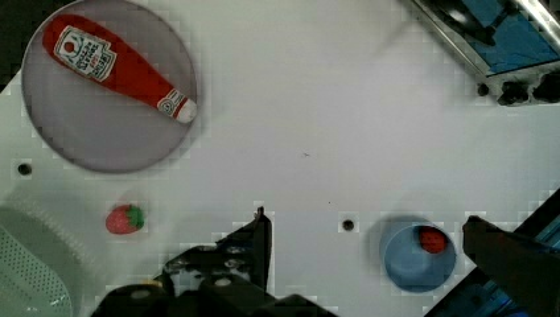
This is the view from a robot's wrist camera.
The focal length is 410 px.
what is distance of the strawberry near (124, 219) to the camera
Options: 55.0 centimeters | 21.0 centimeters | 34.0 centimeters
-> 55.0 centimeters
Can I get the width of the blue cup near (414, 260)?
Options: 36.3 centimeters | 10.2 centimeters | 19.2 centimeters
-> 10.2 centimeters
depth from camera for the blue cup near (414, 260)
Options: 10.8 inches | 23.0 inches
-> 23.0 inches
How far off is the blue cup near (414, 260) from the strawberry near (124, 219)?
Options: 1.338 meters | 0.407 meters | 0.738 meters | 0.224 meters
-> 0.407 meters
